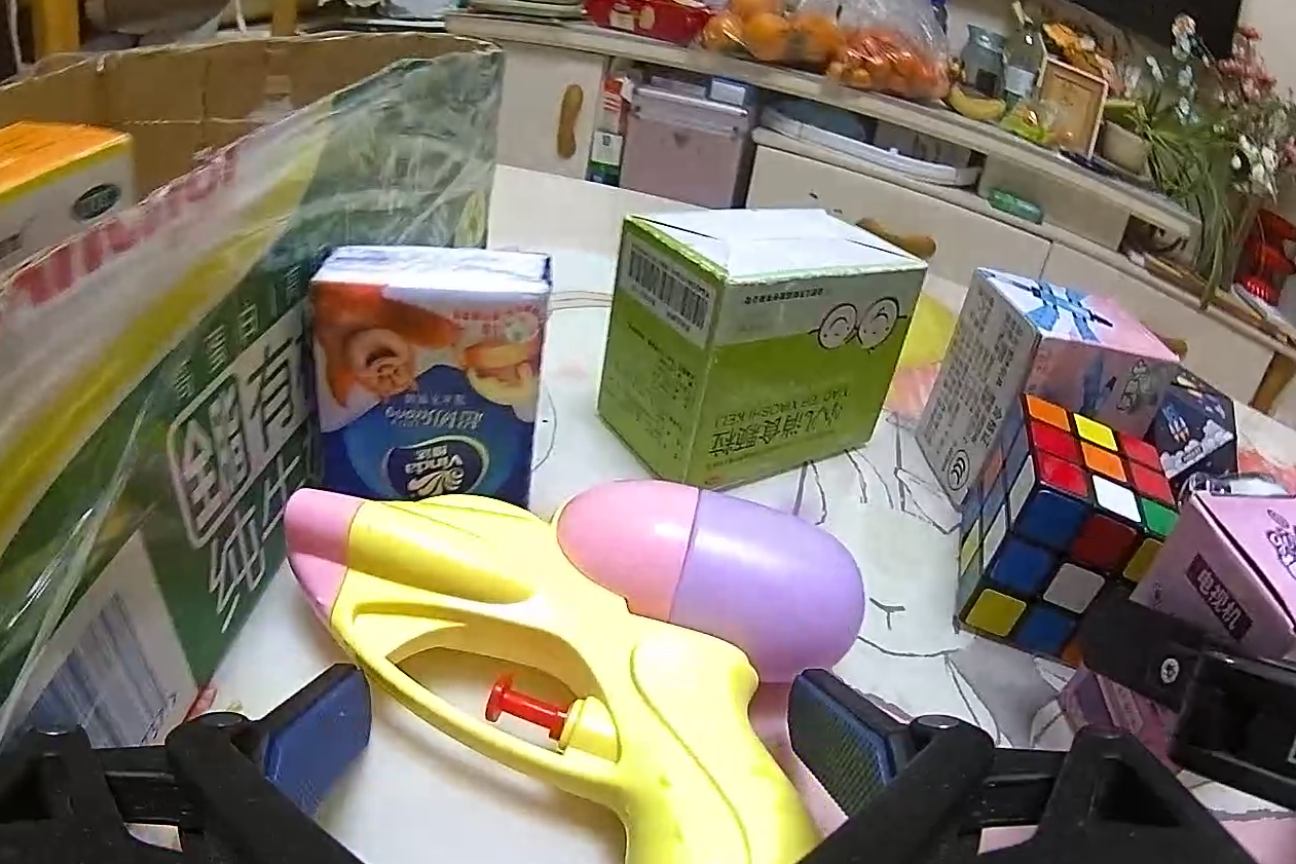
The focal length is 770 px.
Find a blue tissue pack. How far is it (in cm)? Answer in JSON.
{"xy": [430, 378], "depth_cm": 17.2}
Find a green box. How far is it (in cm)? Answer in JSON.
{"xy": [749, 360], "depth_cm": 20.7}
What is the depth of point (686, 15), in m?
1.087
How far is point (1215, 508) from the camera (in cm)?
12.9
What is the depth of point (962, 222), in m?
1.121
